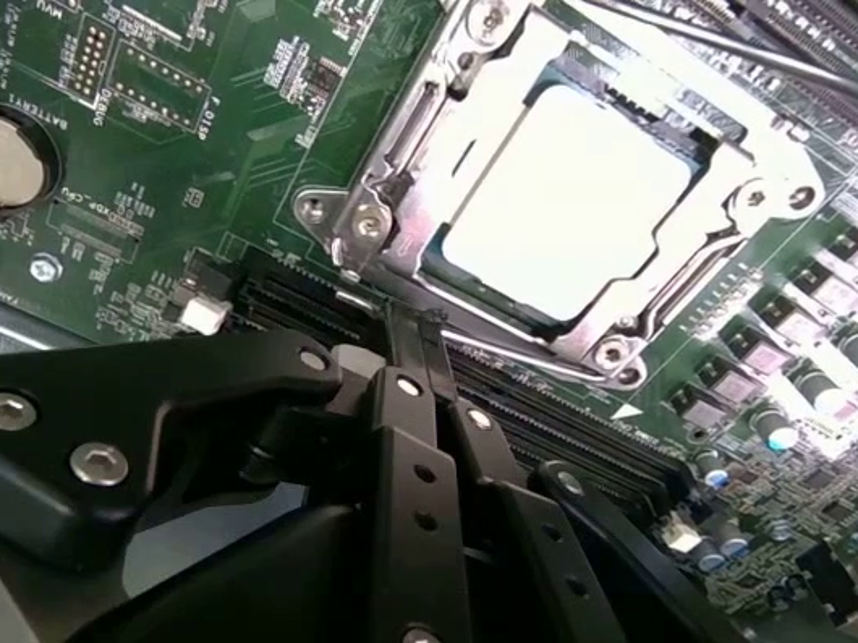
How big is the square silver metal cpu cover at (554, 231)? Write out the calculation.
Actual size ≈ 4.3 cm
Edge pixels: (511, 297), (629, 120)
Size in pixels = √((629 − 511)² + (297 − 120)²) = 213 px
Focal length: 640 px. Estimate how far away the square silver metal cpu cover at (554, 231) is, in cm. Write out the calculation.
Distance = focal length × actual size / size in pixels = 640 × 4.3 / 213 = 12.9 cm
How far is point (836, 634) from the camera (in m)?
0.20
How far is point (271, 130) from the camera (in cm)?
13.9
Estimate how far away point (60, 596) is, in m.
0.07
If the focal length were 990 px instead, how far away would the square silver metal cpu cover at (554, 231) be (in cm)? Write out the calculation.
Distance = focal length × actual size / size in pixels = 990 × 4.3 / 213 = 20.0 cm
